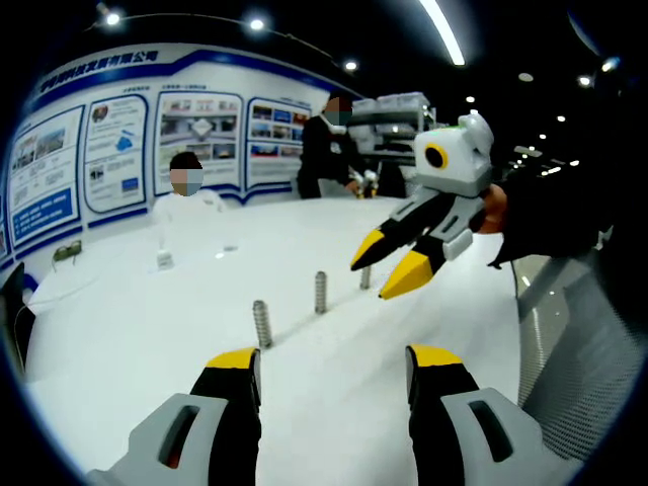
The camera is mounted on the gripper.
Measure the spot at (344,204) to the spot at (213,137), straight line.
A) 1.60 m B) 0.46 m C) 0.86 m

A

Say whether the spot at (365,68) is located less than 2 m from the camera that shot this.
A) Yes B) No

B

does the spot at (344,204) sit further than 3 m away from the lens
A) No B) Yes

A

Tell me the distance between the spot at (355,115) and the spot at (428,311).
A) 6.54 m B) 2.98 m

B

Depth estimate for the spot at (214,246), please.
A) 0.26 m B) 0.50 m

B

